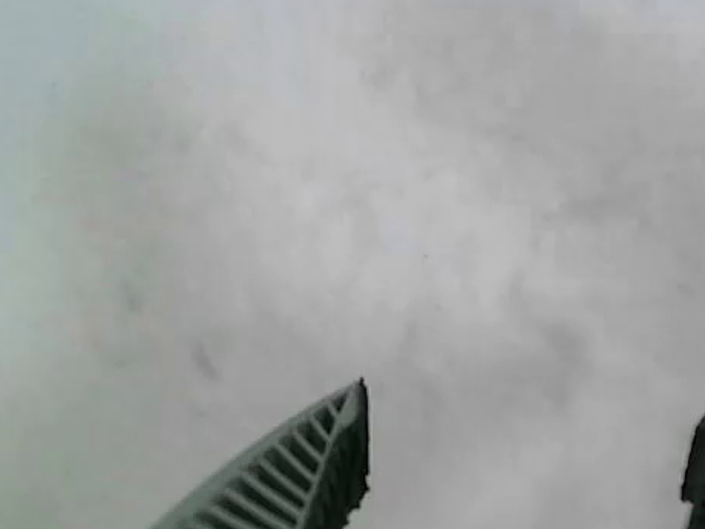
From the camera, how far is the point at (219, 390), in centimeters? About 17.7 centimeters
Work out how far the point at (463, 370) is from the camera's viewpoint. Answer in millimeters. About 159 millimeters
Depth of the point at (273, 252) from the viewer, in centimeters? About 17.9 centimeters
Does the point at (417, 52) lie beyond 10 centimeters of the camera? Yes
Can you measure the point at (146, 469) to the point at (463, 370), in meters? About 0.084 meters
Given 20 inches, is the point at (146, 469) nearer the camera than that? Yes
